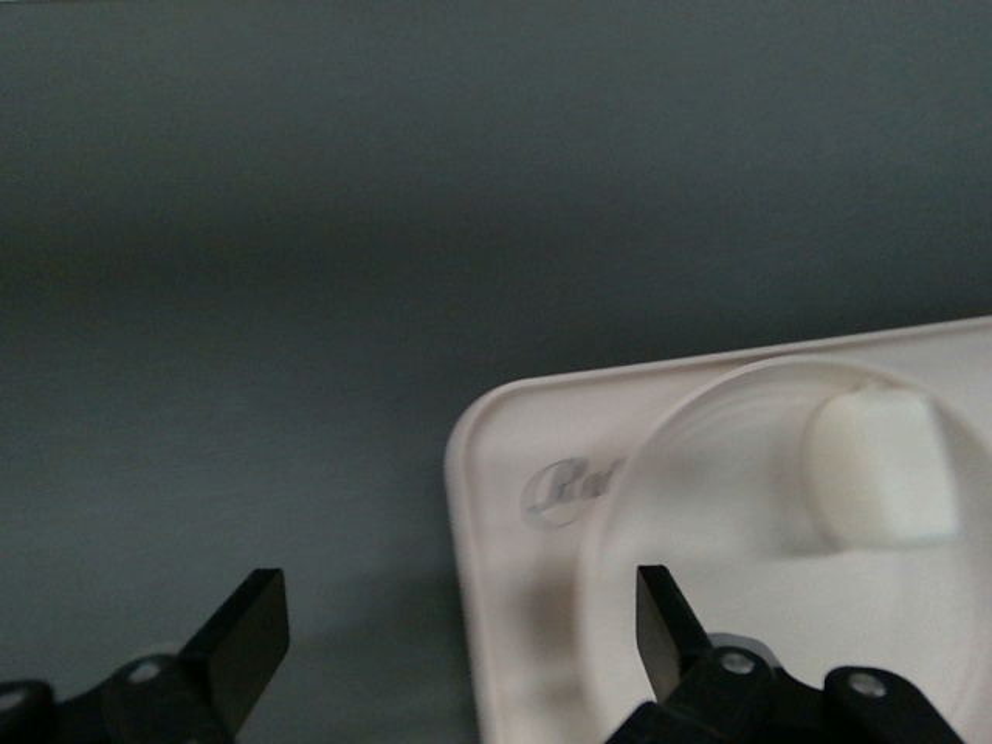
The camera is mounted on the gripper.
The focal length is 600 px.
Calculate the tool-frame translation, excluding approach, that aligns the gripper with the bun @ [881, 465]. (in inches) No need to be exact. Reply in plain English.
The in-plane displacement from the gripper axis to the bun @ [881, 465] amounts to 6 inches to the right and 1 inch up.
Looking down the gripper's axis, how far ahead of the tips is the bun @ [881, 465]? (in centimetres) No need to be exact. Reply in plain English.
Ignoring sideways offset, the bun @ [881, 465] is ahead of the fingertips along the gripper's pointing direction by 7 centimetres.
